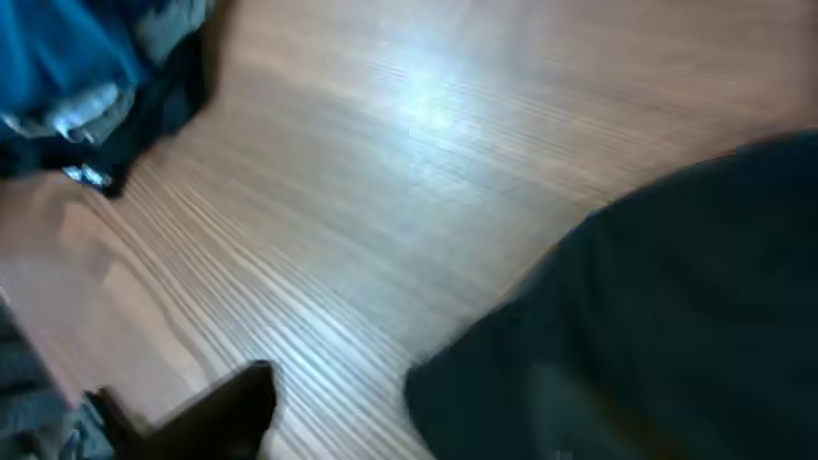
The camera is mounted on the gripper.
Horizontally, the cloth @ x=643, y=358 is offset from the gripper to the right.
The estimated depth of the cloth @ x=643, y=358 from the camera is 7 in.
